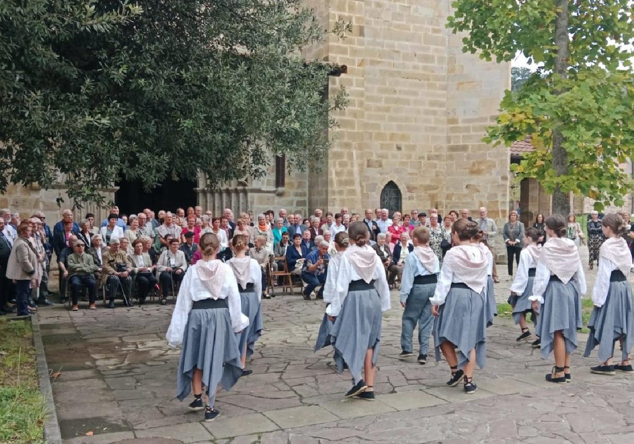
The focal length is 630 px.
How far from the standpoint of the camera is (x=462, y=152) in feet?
65.9

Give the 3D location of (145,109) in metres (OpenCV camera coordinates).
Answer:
(-2.11, -1.38, 7.77)

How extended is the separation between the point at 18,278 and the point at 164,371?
4.51m

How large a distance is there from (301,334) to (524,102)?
4701mm

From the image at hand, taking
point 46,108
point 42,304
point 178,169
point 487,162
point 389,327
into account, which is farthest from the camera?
point 487,162

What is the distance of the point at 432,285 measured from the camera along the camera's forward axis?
25.2ft

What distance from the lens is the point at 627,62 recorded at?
32.0 ft

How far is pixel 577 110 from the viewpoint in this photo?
880 centimetres

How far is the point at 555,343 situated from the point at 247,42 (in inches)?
228

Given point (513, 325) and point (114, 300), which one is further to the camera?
point (114, 300)

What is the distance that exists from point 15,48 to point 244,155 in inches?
149

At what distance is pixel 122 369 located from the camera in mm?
7320

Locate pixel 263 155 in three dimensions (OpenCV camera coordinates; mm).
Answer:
(-832, -1048, 9930)

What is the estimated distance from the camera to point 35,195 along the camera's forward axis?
13727 millimetres

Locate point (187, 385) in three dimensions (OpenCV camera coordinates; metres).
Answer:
(-1.16, 1.46, 5.67)

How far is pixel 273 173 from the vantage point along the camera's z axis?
17.7 meters

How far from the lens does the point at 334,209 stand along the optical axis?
17.4 metres

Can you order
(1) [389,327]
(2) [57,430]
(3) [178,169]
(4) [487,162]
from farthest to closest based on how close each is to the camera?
1. (4) [487,162]
2. (1) [389,327]
3. (3) [178,169]
4. (2) [57,430]

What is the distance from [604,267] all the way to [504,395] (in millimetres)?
1978

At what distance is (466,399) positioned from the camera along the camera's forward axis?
241 inches

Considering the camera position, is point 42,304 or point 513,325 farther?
point 42,304

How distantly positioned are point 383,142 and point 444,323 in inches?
527

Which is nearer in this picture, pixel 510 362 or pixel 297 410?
pixel 297 410
